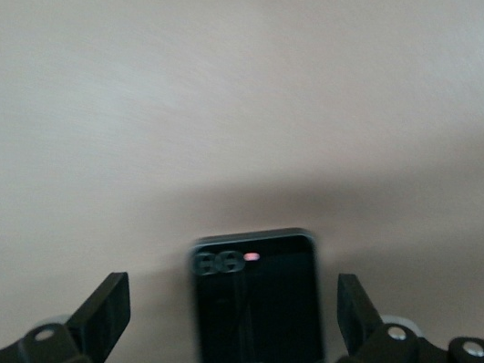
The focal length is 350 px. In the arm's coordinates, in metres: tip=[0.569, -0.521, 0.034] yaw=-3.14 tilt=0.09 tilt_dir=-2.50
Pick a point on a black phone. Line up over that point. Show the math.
Black phone: at (254, 278)
Where the gripper would land: (233, 255)
Gap right in the image: about 0.011 m
Gap up in the image: about -0.014 m
Image right, in the arm's axes = (cos(yaw), sin(yaw)) = (cos(-3.14), sin(-3.14)) = (-1.000, -0.002)
Image up, in the arm's axes = (-sin(yaw), cos(yaw)) = (0.002, -1.000)
Move = gap right * image right + gap up * image up = 0.011 * (-1.000, -0.002) + (-0.014) * (0.002, -1.000) = (-0.011, 0.014) m
Target = tip + move = (0.569, -0.521) + (-0.011, 0.014) = (0.558, -0.507) m
Distance to move = sqrt((-0.011)^2 + 0.014^2) = 0.018 m
Lined up already (within 0.02 m)? 0.018 < 0.02, so yes
